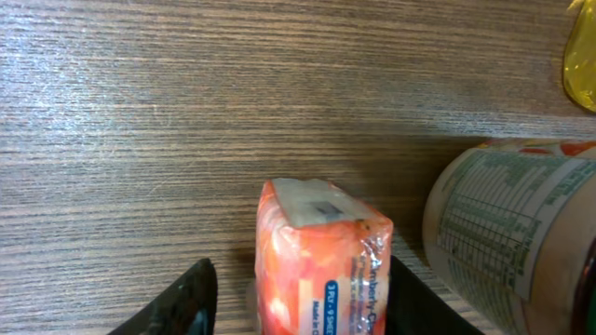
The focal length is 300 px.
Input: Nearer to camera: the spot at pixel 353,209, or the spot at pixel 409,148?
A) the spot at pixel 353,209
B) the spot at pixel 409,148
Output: A
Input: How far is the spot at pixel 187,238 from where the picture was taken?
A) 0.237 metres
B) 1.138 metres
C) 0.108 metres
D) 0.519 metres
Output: C
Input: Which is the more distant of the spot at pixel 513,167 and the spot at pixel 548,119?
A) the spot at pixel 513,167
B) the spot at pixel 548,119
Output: B
